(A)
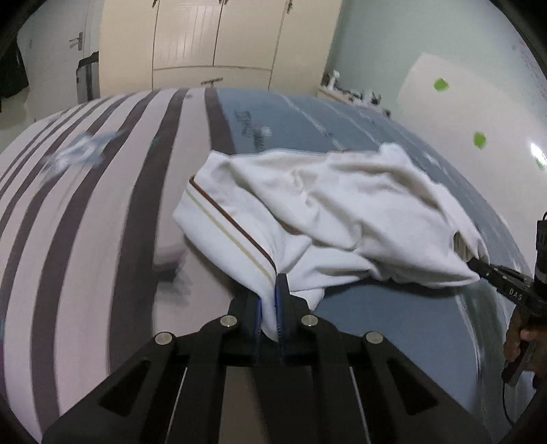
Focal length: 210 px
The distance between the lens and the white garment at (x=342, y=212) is 0.17 meters.
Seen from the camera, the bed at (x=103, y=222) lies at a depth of 0.17 meters.
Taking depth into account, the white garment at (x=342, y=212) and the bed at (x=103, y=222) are 0.24 meters apart.
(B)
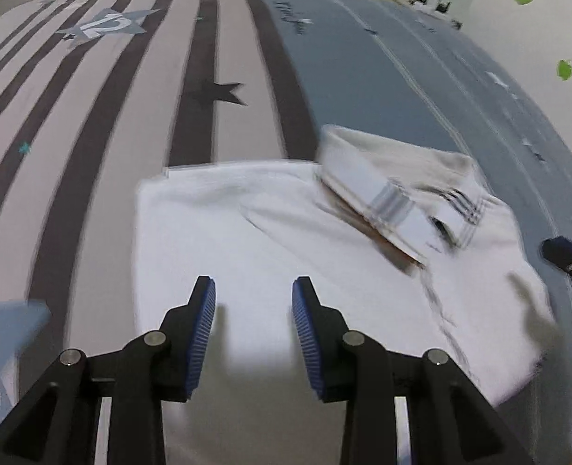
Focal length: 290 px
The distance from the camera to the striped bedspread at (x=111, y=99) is 0.25 meters.
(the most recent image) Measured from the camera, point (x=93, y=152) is 0.21 meters away.
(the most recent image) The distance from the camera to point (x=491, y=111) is 0.43 meters.
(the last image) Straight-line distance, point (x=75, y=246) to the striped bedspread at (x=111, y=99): 0.19 meters.
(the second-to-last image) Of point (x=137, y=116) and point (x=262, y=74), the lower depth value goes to point (x=137, y=116).
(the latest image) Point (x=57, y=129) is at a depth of 0.22 meters.
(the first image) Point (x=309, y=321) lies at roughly 0.08 meters from the camera.
